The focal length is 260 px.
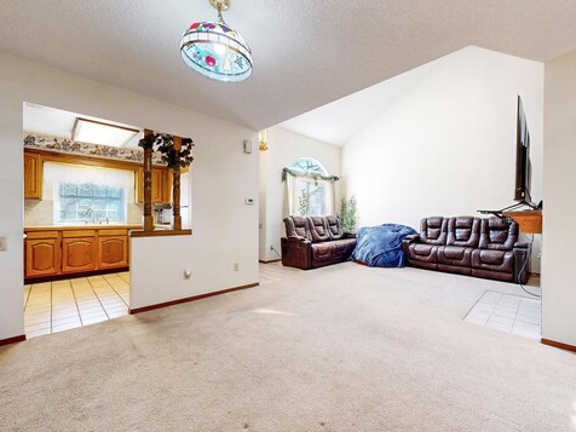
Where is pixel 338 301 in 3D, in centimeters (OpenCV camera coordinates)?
(62, 99, 300)

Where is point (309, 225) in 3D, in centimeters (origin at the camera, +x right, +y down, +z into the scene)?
(52, 21, 555)

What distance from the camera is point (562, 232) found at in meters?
1.74

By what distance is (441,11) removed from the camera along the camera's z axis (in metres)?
1.43

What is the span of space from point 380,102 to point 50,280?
6826mm

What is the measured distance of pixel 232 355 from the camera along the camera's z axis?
6.41 ft

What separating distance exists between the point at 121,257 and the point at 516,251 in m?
6.36

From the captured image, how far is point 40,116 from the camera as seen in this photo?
3.57 meters

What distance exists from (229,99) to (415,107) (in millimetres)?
4717

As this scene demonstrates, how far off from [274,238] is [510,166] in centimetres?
477

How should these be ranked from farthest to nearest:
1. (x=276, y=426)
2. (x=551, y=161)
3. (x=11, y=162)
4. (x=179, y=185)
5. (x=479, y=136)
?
(x=479, y=136)
(x=179, y=185)
(x=11, y=162)
(x=551, y=161)
(x=276, y=426)

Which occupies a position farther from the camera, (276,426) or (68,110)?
(68,110)

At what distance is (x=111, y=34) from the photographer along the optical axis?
76.4 inches

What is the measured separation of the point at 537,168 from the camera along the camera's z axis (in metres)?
3.89

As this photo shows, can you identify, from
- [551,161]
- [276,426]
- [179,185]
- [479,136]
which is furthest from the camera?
[479,136]

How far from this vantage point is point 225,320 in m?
2.62

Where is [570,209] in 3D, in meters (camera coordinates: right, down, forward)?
(2.13, -0.04, 1.70)

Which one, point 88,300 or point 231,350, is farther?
point 88,300

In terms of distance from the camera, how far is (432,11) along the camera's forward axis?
4.71 ft

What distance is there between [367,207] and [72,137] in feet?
19.0

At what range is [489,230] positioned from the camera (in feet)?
14.1

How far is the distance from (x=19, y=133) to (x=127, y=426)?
2359 millimetres

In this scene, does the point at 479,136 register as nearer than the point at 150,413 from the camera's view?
No
